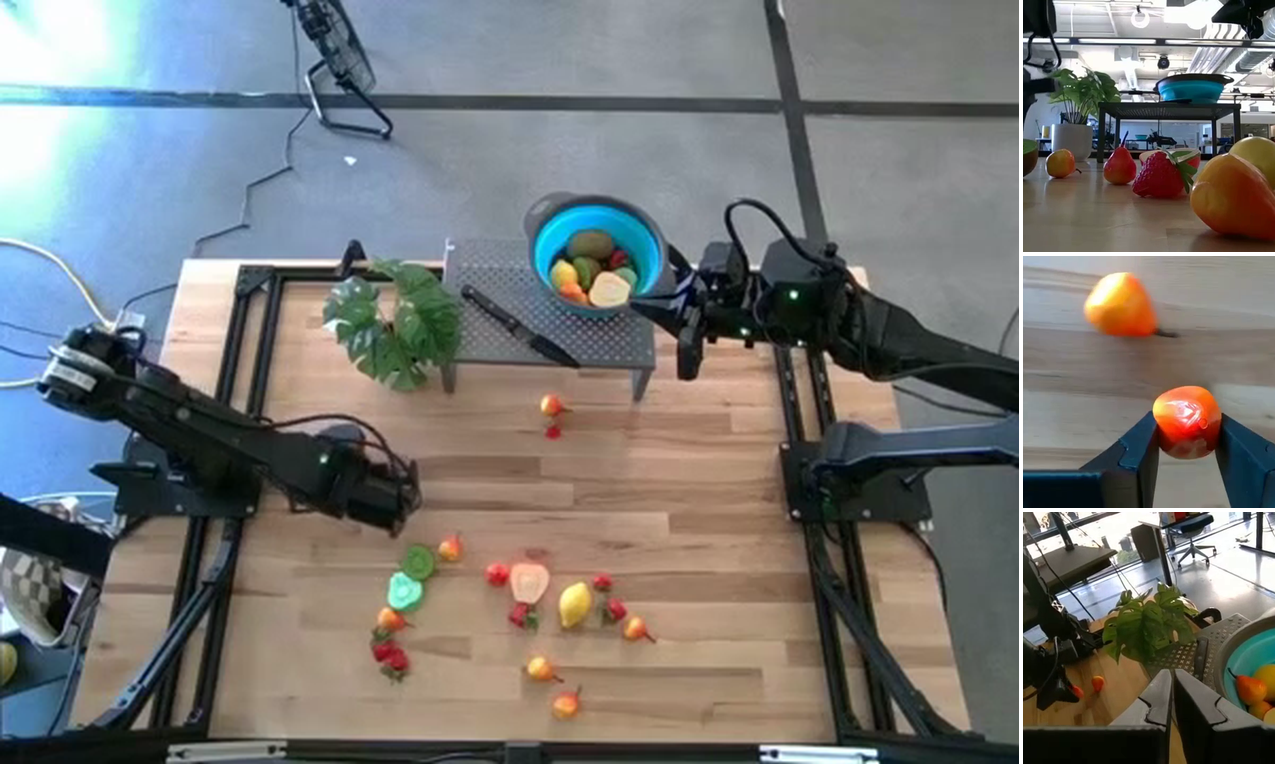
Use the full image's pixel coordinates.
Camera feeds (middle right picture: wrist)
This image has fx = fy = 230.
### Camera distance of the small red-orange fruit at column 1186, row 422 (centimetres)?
Roughly 7.8 cm from the viewpoint.

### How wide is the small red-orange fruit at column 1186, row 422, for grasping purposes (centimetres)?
Just about 2.5 cm.

